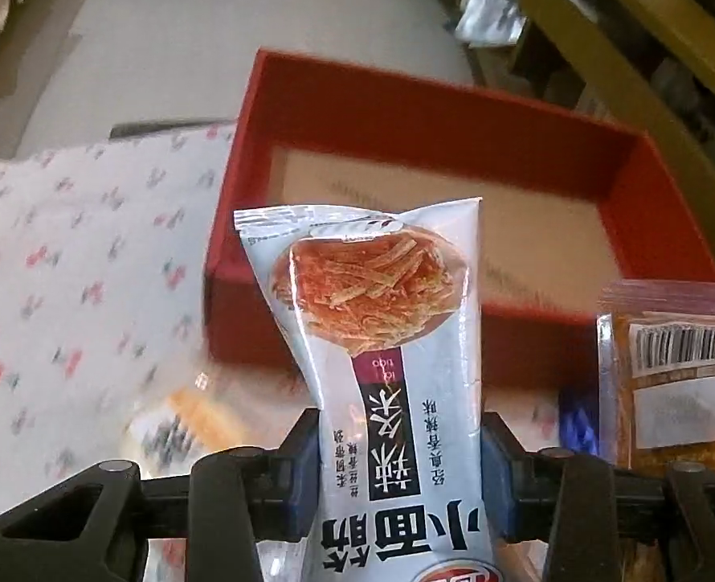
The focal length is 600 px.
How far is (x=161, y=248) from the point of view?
32.7cm

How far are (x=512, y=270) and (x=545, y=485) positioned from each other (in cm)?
28.6

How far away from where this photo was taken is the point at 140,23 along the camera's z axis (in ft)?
3.396

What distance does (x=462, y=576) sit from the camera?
0.409 ft

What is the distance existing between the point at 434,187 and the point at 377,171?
41 millimetres

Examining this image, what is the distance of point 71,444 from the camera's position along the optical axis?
0.244 metres

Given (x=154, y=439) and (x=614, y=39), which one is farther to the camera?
(x=614, y=39)

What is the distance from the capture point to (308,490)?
109 millimetres

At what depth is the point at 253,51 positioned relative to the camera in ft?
3.388

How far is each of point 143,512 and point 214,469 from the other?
0.046 ft

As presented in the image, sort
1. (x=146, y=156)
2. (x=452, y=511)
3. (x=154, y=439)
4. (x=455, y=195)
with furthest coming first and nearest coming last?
(x=455, y=195) → (x=146, y=156) → (x=154, y=439) → (x=452, y=511)

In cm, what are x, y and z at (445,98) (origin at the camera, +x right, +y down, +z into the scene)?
(5.6, -12.6, 37.8)

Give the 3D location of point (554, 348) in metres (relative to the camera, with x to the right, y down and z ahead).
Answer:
(0.096, 0.028, 0.282)

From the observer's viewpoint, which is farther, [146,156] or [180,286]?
[146,156]

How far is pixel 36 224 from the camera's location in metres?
0.312

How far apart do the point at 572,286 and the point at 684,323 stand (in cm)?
22.7

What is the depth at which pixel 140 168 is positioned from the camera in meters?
0.359

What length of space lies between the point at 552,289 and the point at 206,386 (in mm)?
222

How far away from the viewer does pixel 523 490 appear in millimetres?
99

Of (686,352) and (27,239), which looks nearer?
(686,352)

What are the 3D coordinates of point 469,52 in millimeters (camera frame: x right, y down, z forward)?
(226, -495, 1163)

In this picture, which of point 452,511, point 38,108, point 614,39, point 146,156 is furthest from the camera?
point 38,108

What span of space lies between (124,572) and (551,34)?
795 mm
